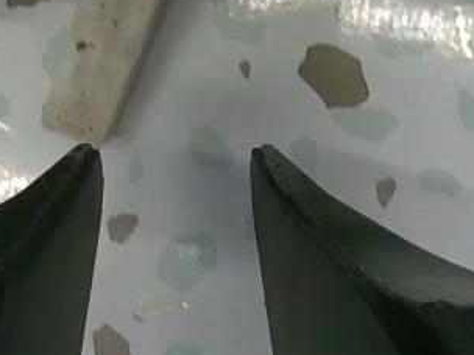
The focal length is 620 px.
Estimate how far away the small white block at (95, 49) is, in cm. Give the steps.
Actual size ≈ 2.1 cm
Edge pixels: (70, 41), (140, 65)
Size in the image = √((140 - 70)² + (65 - 41)²) = 74 px
Depth = focal length · actual size / size in the image = 620 · 2.1 / 74 = 17.6 cm
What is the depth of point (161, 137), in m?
0.184
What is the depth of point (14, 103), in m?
0.192
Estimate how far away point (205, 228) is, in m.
0.184
